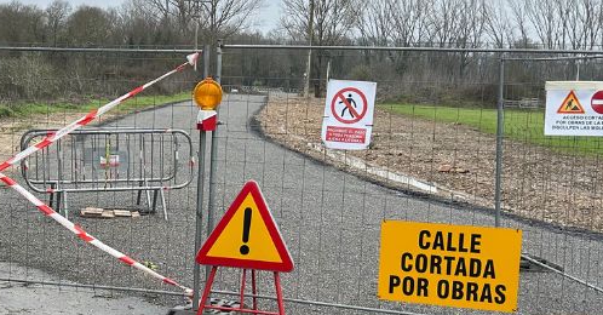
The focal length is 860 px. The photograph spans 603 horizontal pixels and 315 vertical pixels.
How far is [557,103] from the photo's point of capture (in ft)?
22.0

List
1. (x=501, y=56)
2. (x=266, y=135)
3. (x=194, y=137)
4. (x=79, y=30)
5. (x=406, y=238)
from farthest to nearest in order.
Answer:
1. (x=79, y=30)
2. (x=194, y=137)
3. (x=266, y=135)
4. (x=501, y=56)
5. (x=406, y=238)

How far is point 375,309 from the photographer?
5984mm

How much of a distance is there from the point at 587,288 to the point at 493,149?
2.41 metres

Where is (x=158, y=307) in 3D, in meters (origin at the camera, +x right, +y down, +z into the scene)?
(-1.10, 1.15, 6.49)

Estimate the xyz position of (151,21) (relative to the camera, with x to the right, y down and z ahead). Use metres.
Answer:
(-9.49, -8.66, 54.12)

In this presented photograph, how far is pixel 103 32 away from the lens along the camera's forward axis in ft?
106

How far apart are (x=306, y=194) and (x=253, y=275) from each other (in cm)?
760

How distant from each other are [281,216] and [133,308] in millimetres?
4973

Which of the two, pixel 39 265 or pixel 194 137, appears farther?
pixel 194 137

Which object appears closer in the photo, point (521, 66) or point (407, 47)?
point (407, 47)

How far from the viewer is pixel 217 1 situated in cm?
7093

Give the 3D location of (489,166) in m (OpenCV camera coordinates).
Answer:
(3.68, 0.20, 17.85)

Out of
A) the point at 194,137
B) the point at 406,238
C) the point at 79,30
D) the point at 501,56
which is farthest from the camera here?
the point at 79,30

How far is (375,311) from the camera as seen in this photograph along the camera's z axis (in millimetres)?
5996

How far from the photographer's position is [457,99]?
734cm

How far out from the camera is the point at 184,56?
6.46m

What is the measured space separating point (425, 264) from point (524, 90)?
7.79 feet

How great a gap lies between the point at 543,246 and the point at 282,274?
325 cm

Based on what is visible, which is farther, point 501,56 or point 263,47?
point 501,56

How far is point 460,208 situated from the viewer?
12165mm

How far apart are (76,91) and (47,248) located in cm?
185

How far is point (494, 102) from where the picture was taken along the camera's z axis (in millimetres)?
7690
